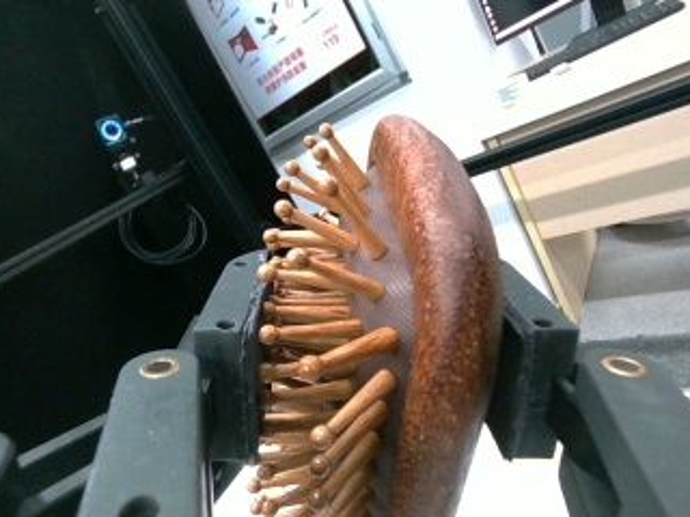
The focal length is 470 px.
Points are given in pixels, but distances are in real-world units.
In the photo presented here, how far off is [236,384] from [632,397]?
6.1 cm

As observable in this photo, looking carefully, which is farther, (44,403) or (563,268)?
(563,268)

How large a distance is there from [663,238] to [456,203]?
1.923 metres

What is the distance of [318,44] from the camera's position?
4.482ft

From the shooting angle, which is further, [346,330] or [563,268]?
[563,268]

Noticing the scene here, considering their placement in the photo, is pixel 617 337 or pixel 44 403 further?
pixel 617 337

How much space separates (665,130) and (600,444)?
4.312ft

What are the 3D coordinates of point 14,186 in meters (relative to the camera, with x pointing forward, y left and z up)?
(1.165, 0.855, 0.187)

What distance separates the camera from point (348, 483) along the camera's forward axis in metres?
0.085

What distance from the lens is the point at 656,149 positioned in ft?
3.783

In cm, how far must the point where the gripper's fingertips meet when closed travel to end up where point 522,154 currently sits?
96.8

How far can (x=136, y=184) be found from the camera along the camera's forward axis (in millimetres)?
1393

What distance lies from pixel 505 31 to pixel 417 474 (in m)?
1.683

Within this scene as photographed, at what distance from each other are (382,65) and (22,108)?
38.46 inches

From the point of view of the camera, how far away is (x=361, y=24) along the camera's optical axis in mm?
1282

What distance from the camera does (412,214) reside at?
0.260 feet

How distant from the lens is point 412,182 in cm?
8.3

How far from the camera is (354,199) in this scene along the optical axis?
0.101 meters

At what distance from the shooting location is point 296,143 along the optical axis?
5.234 ft

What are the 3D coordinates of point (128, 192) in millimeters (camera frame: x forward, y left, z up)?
(1397, 661, 201)

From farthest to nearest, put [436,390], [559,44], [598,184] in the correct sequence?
1. [559,44]
2. [598,184]
3. [436,390]

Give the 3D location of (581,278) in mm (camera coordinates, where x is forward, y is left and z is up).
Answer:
(1602, -790, -69)

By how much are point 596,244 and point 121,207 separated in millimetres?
1668

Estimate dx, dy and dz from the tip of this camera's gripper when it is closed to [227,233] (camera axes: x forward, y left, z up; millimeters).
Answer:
(1493, 411, 92)

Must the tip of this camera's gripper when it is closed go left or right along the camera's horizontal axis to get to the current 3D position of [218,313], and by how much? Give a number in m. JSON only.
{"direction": "left", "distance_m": 0.027}

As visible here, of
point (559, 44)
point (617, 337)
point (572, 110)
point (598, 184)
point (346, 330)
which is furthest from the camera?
point (559, 44)

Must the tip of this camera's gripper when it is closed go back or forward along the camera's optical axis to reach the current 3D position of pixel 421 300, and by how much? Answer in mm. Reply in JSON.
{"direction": "back", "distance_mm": 40}
